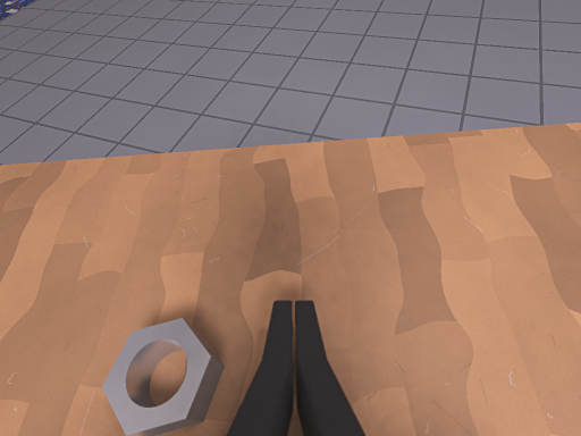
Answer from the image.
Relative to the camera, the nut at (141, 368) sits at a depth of 11.6 cm.
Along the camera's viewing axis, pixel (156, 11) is 32.5 cm out.
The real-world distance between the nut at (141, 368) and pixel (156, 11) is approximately 34.6 cm.
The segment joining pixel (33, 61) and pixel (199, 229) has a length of 27.3 cm.
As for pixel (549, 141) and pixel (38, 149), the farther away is pixel (38, 149).
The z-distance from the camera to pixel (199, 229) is 16.0 cm.
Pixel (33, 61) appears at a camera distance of 29.2 cm.
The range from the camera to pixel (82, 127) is 22.5 cm.
